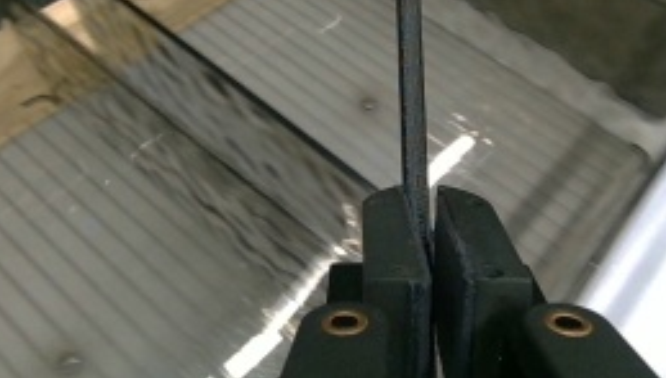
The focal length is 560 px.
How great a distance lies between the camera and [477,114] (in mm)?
285

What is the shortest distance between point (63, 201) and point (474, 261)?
22.7 centimetres

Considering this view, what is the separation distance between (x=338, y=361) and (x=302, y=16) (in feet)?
0.942

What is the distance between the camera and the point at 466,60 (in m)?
0.305

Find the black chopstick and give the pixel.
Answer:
(410, 83)

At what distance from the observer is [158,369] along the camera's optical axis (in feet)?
0.716

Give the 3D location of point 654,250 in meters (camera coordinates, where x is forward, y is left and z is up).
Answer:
(0.245, -0.148, -0.028)

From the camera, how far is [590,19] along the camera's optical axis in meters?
0.263

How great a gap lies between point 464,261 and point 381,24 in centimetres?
26.3

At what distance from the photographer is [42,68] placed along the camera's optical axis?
0.883 ft

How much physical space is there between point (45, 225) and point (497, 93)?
0.744ft

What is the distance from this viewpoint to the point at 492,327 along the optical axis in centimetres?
7.6

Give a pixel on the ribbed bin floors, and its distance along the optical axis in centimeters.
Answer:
(19, 276), 23.9 centimeters

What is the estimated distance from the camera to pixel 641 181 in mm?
262

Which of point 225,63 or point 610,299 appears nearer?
point 610,299

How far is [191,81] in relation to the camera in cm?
21.9

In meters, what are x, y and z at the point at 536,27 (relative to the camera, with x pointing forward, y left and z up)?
(0.288, -0.107, 0.085)

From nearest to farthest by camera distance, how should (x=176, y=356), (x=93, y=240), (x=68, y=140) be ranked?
(x=176, y=356), (x=93, y=240), (x=68, y=140)

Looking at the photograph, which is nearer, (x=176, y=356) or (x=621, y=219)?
(x=176, y=356)
